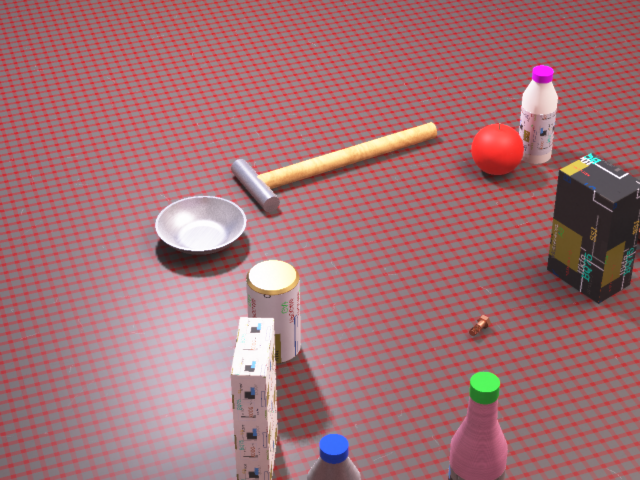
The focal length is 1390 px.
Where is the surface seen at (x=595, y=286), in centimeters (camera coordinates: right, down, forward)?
(36.6, 6.2, 184.5)

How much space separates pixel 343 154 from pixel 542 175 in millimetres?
302

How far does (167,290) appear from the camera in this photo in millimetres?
1883

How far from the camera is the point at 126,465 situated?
1629 millimetres

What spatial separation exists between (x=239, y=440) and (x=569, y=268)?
0.568 metres

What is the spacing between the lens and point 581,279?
186.3cm

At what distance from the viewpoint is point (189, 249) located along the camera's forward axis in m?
1.905

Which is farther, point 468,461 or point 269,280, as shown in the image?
point 269,280

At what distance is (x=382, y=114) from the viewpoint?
2.230 meters

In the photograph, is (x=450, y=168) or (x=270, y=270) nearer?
(x=270, y=270)

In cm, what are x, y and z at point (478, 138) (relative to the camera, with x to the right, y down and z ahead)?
(23.6, -15.1, 206.7)

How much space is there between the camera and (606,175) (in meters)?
1.799

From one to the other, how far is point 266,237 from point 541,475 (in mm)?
565

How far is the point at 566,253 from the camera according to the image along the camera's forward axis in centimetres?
186.6

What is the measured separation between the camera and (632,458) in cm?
163.4

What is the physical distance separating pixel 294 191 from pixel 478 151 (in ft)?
0.918

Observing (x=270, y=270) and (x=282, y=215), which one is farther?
(x=282, y=215)

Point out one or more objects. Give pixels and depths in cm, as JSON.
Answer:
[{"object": "box", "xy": [254, 399], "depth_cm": 150.8}, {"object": "bottle", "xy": [538, 116], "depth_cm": 206.6}]
